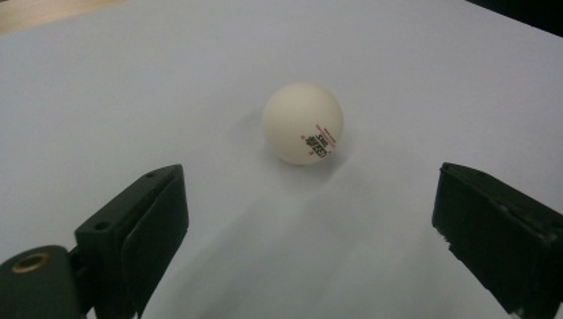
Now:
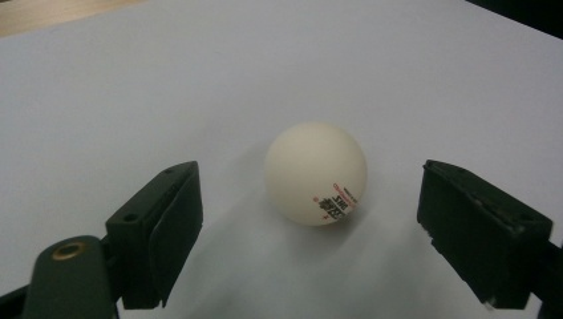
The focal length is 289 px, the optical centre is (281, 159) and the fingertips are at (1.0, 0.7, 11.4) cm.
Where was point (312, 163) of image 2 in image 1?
[299, 110]
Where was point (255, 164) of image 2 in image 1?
[253, 124]
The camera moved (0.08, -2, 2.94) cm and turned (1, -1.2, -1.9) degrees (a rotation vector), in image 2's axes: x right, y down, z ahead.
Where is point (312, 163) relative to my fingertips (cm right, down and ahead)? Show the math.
In image 1: (299, 110)
Lens distortion: small
Corrected for the turn = (299, 110) rotated by (-1, 1.2, 1.9) degrees = (307, 116)
Disparity in y = 116 - 163 = -47 px
Pixels from centre = 116 - 159 = -43 px
Depth = (focal length * move down - pixels from centre * move ahead) / disparity = (289 * (-2) - (-43) * 2.94) / (-47) = (-578 - (-126.42)) / (-47) = -451.58 / (-47) = 9.6 cm
Right of the camera = (x - centre x) * depth / focal length = (312 - 281) * 9.6 / 289 = 1.0 cm
Down from the camera = (y - centre y) * depth / focal length = (163 - 159) * 9.6 / 289 = 0.1 cm
From the fingertips = (right, down, depth) - fingertips = (1.0, 0.1, 9.6) - (1.0, 0.7, 11.4) = (0.0, -0.6, -1.8) cm
Is that point where the fingertips would close? maybe
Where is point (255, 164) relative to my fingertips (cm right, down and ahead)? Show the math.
In image 1: (253, 124)
Lens distortion: small
Corrected for the turn = (253, 124) rotated by (-1, 1.2, 1.9) degrees = (260, 128)
Disparity in y = 128 - 164 = -36 px
Pixels from centre = 128 - 159 = -31 px
Depth = (focal length * move down - pixels from centre * move ahead) / disparity = (289 * (-2) - (-31) * 2.94) / (-36) = (-578 - (-91.14)) / (-36) = -486.86 / (-36) = 13.5 cm
Right of the camera = (x - centre x) * depth / focal length = (255 - 281) * 13.5 / 289 = -1.2 cm
Down from the camera = (y - centre y) * depth / focal length = (164 - 159) * 13.5 / 289 = 0.2 cm
From the fingertips = (right, down, depth) - fingertips = (-1.2, 0.2, 13.5) - (1.0, 0.7, 11.4) = (-2.2, -0.5, 2.1) cm
Is that point where the fingertips would close? no
